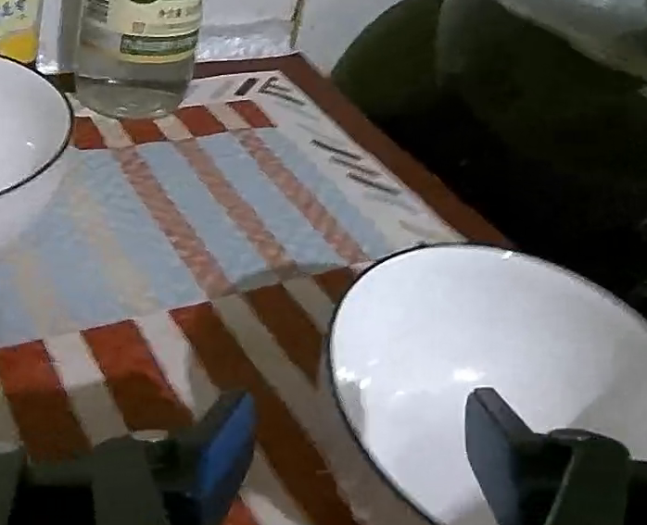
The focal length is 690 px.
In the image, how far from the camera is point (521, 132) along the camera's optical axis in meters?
0.352

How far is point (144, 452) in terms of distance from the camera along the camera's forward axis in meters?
0.099

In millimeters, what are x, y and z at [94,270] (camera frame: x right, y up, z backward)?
(-86, -3, -251)

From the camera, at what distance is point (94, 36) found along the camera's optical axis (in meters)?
0.315

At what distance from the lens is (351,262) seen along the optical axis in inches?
11.71

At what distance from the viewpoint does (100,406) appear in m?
0.205

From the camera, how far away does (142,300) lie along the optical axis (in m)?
0.246

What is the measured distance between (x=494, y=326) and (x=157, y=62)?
0.210 meters

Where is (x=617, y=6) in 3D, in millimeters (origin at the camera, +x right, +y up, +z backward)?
(172, 150, -360)

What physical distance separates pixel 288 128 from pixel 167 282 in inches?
5.96

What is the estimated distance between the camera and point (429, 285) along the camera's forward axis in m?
0.211

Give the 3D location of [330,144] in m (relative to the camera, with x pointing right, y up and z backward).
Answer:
(0.004, 0.064, -0.374)

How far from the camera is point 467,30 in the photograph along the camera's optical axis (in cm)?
37.1

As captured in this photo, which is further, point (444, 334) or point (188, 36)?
point (188, 36)

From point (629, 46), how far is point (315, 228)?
0.618 feet

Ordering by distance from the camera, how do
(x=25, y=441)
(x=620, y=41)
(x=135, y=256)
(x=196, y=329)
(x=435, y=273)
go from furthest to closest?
1. (x=620, y=41)
2. (x=135, y=256)
3. (x=196, y=329)
4. (x=435, y=273)
5. (x=25, y=441)

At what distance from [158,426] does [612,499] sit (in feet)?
0.507

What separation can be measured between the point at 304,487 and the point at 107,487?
0.408ft

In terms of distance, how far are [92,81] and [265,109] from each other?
10.2 cm

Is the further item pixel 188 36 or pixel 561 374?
pixel 188 36

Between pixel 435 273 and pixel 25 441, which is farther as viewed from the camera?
pixel 435 273

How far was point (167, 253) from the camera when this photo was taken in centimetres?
27.1

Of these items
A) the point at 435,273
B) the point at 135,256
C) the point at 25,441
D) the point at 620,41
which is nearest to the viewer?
the point at 25,441
